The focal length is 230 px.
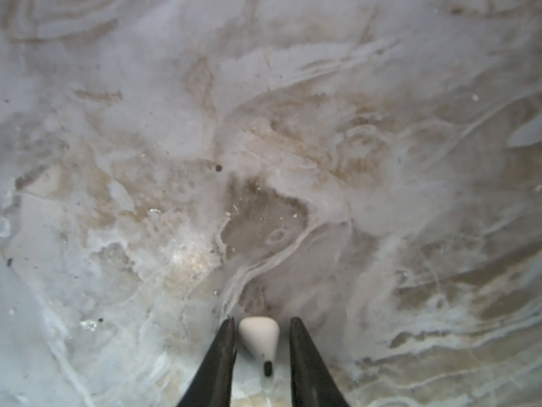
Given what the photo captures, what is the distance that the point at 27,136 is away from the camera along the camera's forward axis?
0.282 ft

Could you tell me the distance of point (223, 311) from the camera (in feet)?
0.317

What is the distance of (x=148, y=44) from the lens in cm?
8.1

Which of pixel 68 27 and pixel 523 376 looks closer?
pixel 68 27

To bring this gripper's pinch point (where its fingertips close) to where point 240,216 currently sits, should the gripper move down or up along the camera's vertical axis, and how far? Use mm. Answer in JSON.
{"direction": "up", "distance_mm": 45}

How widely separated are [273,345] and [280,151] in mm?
75

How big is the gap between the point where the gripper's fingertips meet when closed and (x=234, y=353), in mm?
15

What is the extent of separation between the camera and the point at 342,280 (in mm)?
94

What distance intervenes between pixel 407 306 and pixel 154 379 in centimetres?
11.4

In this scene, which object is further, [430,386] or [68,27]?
[430,386]

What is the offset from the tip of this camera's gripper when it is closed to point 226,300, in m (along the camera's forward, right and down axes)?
(0.001, -0.014, -0.011)

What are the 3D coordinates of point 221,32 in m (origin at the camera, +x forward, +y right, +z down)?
(0.080, -0.018, -0.058)

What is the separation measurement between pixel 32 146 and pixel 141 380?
0.104m

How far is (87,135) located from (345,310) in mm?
123

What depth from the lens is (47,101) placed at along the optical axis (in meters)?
0.084

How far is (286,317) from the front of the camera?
97mm

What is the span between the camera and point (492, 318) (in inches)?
3.81

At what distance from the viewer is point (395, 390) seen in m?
0.102

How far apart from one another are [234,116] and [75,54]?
0.063 meters

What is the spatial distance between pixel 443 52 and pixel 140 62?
0.357 ft

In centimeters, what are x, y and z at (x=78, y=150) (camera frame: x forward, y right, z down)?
(8.7, -7.6, -2.0)

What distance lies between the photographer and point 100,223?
91 millimetres

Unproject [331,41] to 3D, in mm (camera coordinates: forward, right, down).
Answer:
(81, 21, -54)

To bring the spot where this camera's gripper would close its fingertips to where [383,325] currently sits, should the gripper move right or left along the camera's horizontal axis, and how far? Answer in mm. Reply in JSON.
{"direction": "right", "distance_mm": 52}
